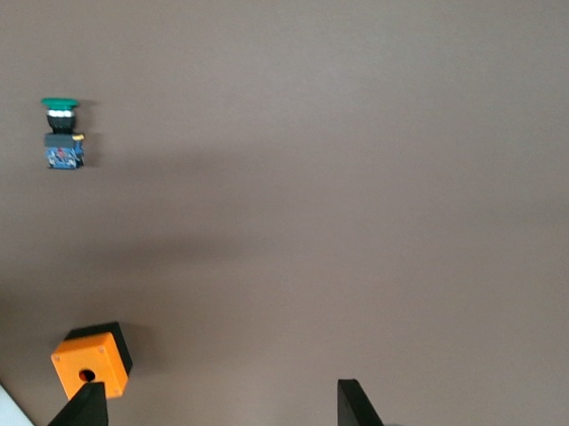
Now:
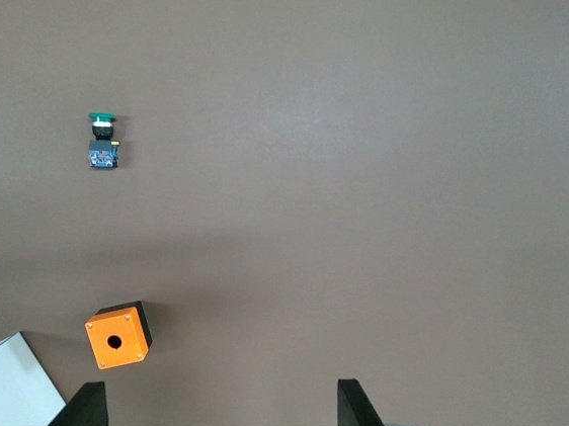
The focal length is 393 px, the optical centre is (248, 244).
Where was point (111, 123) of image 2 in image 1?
[72, 112]
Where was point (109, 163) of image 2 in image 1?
[72, 163]
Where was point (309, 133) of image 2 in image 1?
[323, 128]
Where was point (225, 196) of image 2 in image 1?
[217, 204]
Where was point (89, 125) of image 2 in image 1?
[44, 115]
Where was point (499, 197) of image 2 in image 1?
[543, 211]
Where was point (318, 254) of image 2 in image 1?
[326, 272]
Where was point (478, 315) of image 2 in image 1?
[500, 338]
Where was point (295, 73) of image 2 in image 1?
[309, 50]
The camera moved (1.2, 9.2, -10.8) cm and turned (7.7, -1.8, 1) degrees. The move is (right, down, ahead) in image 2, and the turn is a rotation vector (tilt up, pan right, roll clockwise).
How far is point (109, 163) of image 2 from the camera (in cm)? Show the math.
In image 1: (72, 163)
Lens distortion: small
With the camera's turn undone = (72, 163) rotated by (-7.7, 1.8, -1) degrees = (89, 220)
Disparity in y = 220 - 163 = 57 px
Pixels from centre = 220 - 244 = -24 px
Depth = (focal length * move down - pixels from centre * move ahead) / disparity = (393 * 9.2 - (-24) * (-10.8)) / 57 = (3615.6 - 259.2) / 57 = 3356.4 / 57 = 58.9 cm
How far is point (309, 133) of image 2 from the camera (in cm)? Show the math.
In image 1: (323, 128)
Lens distortion: small
With the camera's turn undone = (323, 128) rotated by (-7.7, 1.8, -1) degrees = (332, 182)
Disparity in y = 182 - 133 = 49 px
Pixels from centre = 182 - 244 = -62 px
Depth = (focal length * move down - pixels from centre * move ahead) / disparity = (393 * 9.2 - (-62) * (-10.8)) / 49 = (3615.6 - 669.6) / 49 = 2946 / 49 = 60.1 cm
